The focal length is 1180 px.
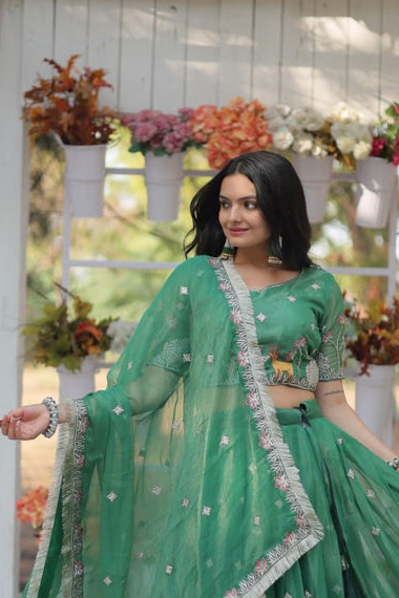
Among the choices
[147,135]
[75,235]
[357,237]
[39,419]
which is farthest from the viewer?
[75,235]

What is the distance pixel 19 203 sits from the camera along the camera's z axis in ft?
14.5

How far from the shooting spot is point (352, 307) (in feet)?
14.3

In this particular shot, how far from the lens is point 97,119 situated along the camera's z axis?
4.26 m

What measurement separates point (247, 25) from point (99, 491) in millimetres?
2286

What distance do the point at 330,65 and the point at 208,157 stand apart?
0.67m

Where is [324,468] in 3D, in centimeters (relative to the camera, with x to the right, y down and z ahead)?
(29, 39, 270)

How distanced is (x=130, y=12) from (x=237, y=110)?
63cm

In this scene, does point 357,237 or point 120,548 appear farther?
point 357,237

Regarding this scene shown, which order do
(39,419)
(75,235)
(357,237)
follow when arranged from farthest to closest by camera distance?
(75,235) → (357,237) → (39,419)

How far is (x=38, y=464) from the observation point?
11.6 m

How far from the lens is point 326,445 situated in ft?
8.94

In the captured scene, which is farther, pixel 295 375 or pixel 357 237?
pixel 357 237

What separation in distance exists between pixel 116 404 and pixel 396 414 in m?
9.77

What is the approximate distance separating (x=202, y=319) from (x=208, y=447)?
12.0 inches

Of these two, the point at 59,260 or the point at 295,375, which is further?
the point at 59,260

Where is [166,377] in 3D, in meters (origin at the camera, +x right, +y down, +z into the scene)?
(-0.08, 0.19, 2.79)

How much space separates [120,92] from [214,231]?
169cm

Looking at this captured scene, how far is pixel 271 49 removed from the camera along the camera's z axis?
4472 millimetres

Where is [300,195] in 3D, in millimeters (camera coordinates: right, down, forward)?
(242, -247, 2823)

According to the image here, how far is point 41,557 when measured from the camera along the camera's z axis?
2.70 m

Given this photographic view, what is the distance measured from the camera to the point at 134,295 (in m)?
11.5

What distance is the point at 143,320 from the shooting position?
9.24ft
